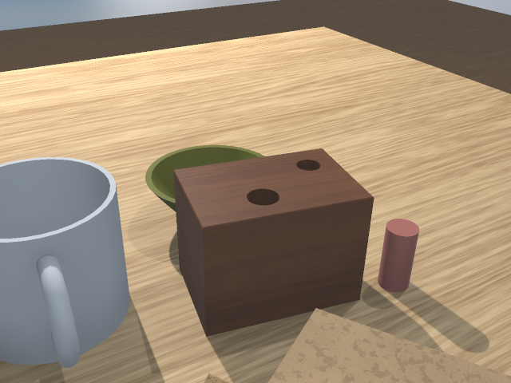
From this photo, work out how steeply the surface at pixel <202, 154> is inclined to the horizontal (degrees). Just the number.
55

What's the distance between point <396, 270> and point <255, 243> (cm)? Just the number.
9.7

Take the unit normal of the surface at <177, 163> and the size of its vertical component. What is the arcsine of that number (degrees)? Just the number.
36

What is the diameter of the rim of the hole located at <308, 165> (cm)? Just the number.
1.4

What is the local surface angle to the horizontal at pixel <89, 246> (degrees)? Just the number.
90

